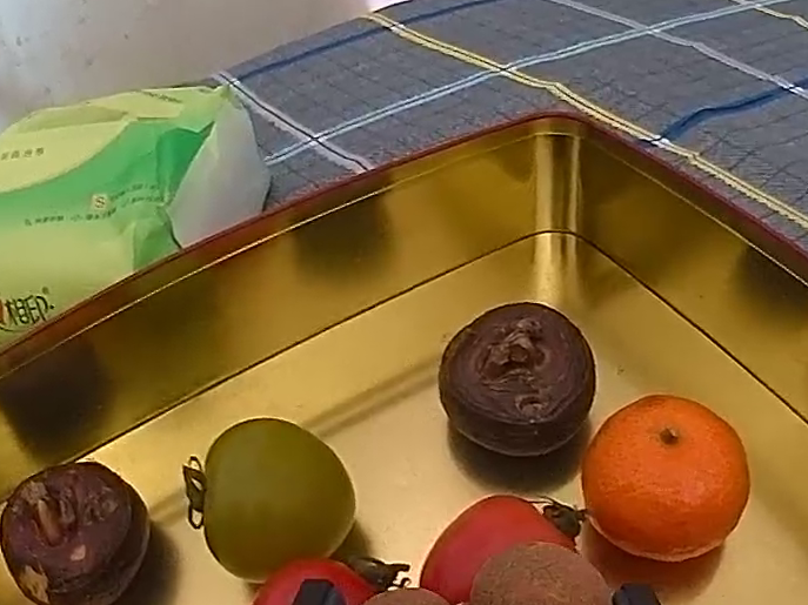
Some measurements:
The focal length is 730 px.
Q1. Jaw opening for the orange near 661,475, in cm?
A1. Approximately 3.7 cm.

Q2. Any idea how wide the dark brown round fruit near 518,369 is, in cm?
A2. Approximately 3.9 cm.

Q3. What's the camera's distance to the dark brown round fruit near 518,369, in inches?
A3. Approximately 7.0 in.

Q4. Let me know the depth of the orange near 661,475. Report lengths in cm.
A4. Approximately 14.9 cm.

